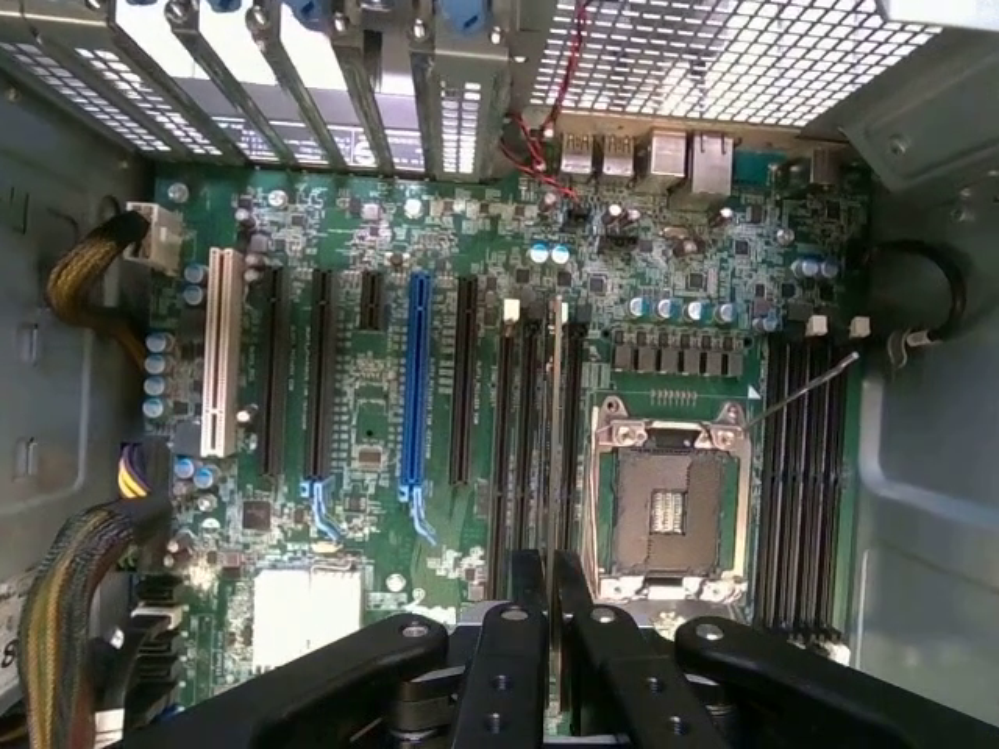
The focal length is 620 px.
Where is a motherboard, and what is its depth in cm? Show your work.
Pixel: (414, 381)
Edges: (154, 436), (753, 418)
Apparent size = √((753 − 154)² + (436 − 418)²) = 599 px
Physical size ≈ 26.5 cm
Depth = focal length × physical size / apparent size = 620 × 26.5 / 599 = 27.4 cm
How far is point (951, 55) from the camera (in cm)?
17.4
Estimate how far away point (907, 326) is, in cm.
26.1
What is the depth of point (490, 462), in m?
0.274
